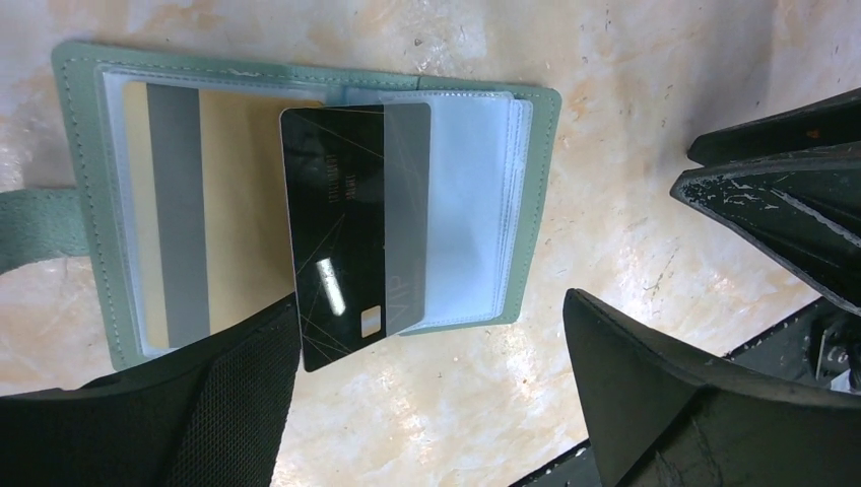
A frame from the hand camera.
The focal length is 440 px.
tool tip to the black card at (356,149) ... 56 mm.
